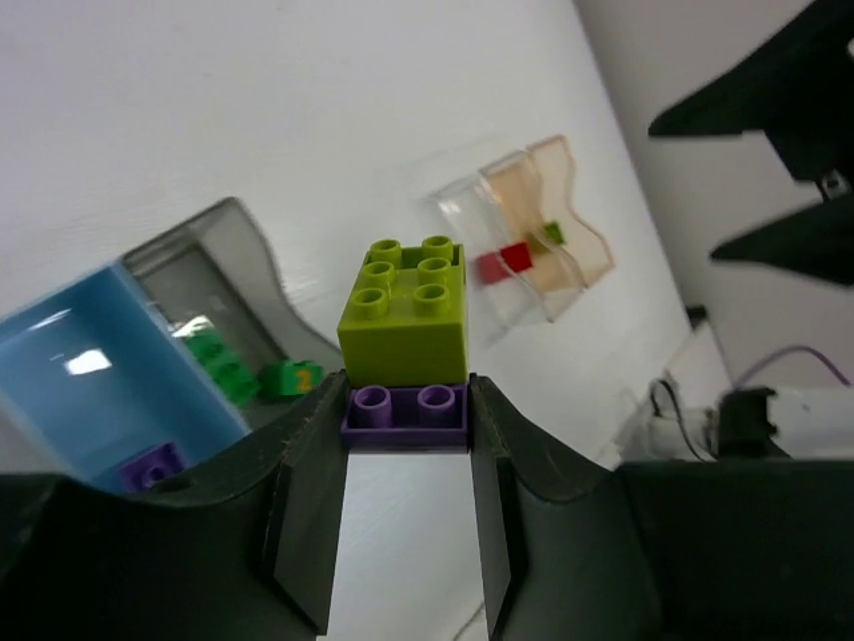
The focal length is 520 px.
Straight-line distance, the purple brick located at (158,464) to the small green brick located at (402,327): 8.9 inches.
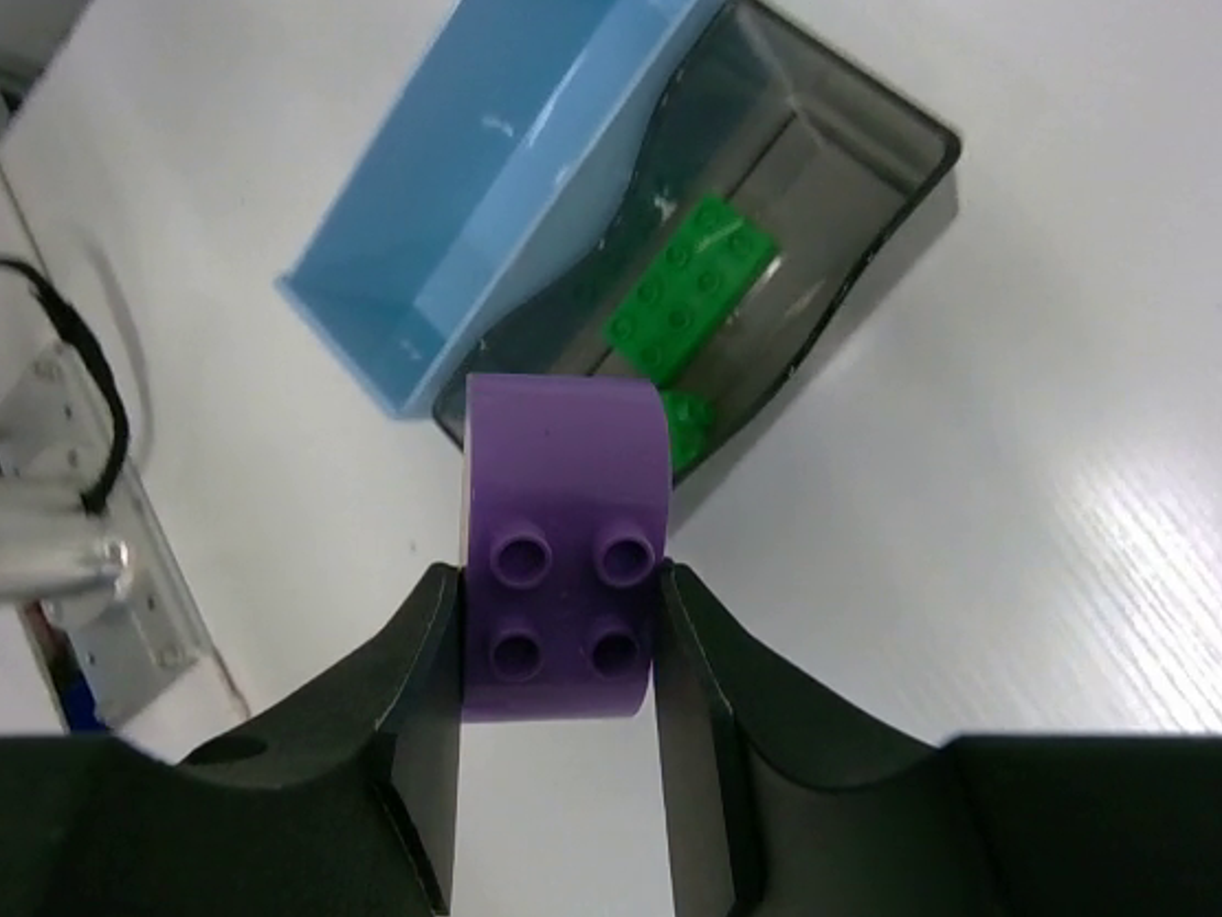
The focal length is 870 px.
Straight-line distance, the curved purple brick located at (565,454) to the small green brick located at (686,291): 7.1 inches.
